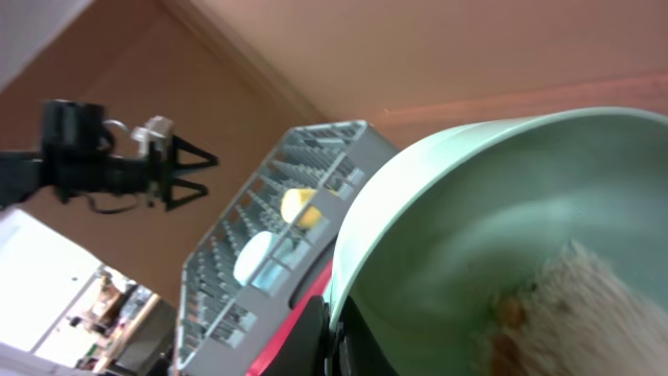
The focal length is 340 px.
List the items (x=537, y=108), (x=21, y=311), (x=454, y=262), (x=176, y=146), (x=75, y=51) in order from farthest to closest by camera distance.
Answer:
(x=21, y=311) > (x=75, y=51) > (x=176, y=146) > (x=537, y=108) > (x=454, y=262)

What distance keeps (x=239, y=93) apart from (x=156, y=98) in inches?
9.50

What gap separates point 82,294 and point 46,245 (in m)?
0.42

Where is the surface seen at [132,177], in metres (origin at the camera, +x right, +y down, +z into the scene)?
(-0.283, -0.014, 0.478)

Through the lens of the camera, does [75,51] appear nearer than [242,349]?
No

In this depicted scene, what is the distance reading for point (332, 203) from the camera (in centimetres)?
53.1

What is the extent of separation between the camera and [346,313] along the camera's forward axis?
0.08 metres

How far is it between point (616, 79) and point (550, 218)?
1.124ft

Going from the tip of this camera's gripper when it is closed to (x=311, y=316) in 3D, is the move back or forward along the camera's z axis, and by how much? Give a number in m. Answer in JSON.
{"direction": "back", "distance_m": 0.017}

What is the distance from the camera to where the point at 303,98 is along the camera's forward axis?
1079 mm

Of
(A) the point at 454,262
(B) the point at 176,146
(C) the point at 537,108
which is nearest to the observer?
(A) the point at 454,262

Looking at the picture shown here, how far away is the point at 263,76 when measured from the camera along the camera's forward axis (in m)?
1.07

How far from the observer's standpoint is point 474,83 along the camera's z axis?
0.51 m

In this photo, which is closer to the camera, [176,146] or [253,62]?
[176,146]

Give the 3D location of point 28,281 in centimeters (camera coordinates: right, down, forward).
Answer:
(-210.2, 65.9, 233.3)

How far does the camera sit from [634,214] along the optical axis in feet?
0.36

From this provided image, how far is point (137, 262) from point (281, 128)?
0.60 meters

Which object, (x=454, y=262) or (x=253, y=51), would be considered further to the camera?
(x=253, y=51)

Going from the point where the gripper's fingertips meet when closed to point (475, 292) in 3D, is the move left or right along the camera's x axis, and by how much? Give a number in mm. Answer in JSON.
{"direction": "right", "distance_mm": 61}

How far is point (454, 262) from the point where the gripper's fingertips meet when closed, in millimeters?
66

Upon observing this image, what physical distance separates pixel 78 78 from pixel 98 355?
2063 millimetres

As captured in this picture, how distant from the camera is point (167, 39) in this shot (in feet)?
3.22

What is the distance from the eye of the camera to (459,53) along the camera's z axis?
1.560 feet

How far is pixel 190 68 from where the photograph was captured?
1012 mm

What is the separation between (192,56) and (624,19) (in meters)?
1.01

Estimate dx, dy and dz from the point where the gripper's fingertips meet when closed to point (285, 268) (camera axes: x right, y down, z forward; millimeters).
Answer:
(-70, 91, 426)

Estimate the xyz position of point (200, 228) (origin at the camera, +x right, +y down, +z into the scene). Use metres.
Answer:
(-0.405, 0.129, 1.052)
